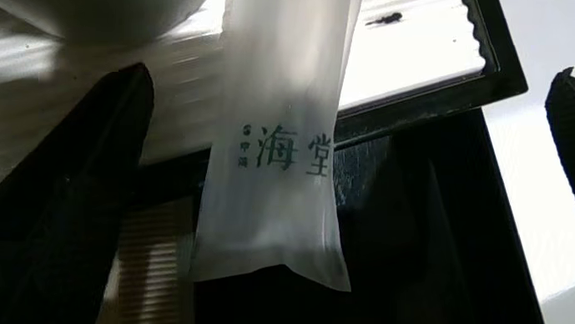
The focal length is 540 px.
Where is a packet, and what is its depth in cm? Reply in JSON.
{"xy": [289, 80], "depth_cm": 12.0}
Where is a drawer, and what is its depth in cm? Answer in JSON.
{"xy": [439, 240], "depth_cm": 18.8}
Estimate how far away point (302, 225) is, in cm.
11.6
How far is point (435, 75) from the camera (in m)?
0.143
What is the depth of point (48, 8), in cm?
9.6
